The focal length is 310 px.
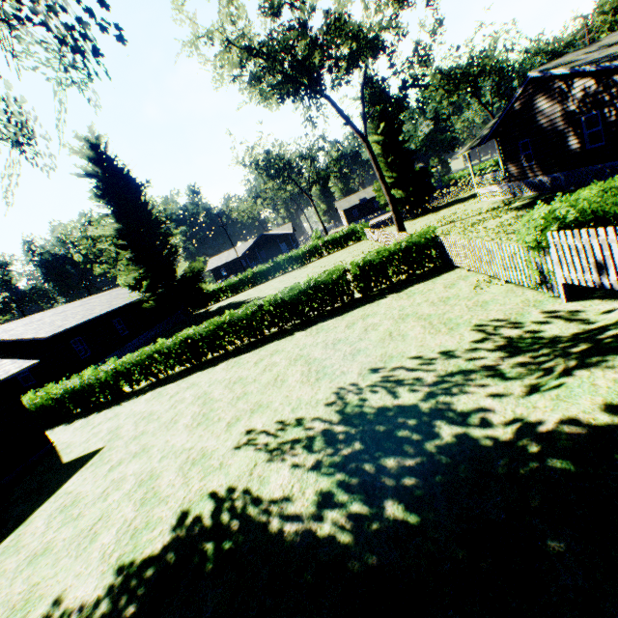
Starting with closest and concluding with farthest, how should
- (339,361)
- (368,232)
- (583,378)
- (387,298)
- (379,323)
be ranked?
1. (583,378)
2. (339,361)
3. (379,323)
4. (387,298)
5. (368,232)

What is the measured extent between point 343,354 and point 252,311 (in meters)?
6.55

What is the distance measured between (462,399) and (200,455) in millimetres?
6354

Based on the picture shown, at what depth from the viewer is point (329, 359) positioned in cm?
998

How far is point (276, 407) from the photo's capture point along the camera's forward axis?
8.55 metres

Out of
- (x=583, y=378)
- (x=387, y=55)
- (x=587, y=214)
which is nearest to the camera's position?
(x=583, y=378)

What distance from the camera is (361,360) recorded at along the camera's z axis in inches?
355

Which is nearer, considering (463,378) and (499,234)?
(463,378)

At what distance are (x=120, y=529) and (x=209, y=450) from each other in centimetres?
224

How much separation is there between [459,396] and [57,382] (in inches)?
1038

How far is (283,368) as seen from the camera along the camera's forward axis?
35.8 ft

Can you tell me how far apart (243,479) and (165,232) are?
102 feet

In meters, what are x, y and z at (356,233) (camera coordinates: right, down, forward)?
(5.95, -9.43, 38.44)

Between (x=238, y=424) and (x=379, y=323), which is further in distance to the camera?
(x=379, y=323)

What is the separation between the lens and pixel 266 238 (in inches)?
2494

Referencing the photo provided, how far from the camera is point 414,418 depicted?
593 centimetres

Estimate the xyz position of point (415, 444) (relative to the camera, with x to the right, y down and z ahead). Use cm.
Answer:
(184, 234, 534)

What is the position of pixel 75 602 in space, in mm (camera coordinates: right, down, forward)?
(-3947, 4961, 5230)

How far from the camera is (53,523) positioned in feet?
25.4

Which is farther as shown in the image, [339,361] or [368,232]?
[368,232]

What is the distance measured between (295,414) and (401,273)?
917cm

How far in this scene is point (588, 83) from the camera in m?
14.5

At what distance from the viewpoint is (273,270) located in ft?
130
